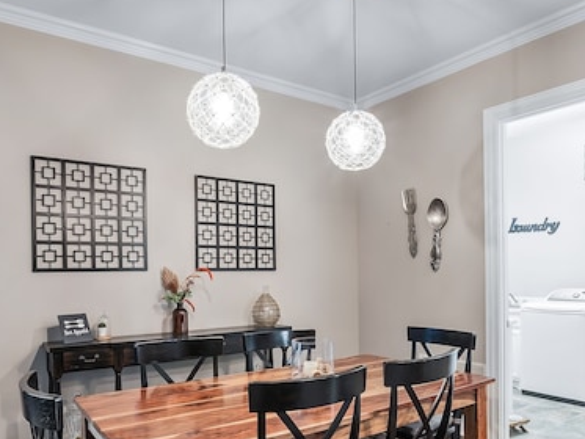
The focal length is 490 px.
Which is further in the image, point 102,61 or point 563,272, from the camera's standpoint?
point 563,272

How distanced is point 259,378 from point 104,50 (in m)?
2.60

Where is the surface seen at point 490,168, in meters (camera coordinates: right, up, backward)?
(1.51, 0.38, -3.81)

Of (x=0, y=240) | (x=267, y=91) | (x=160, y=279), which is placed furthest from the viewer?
(x=267, y=91)

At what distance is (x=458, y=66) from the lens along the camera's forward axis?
410 cm

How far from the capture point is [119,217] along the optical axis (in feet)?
11.6

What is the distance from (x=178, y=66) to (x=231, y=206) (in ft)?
3.81

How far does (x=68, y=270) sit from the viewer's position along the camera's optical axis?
328cm

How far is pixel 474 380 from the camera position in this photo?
2514mm

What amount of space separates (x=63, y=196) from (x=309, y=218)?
218 cm

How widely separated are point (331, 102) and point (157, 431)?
382 centimetres

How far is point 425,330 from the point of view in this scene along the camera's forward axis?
3141 millimetres

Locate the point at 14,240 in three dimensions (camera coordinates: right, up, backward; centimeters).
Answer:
(-180, -14, -313)

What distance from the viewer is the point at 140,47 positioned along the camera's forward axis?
12.2 feet

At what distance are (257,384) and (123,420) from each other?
26.5 inches

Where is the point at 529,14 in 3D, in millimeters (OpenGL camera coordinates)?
(1605, 1374, -3468)

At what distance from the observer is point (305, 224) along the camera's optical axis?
4612mm

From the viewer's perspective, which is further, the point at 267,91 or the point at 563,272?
the point at 563,272

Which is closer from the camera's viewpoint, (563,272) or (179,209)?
(179,209)

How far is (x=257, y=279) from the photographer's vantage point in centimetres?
424

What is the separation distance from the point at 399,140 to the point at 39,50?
2.96 m

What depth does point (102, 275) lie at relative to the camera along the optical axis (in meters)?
3.42

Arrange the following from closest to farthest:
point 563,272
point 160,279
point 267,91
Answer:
point 160,279 < point 267,91 < point 563,272
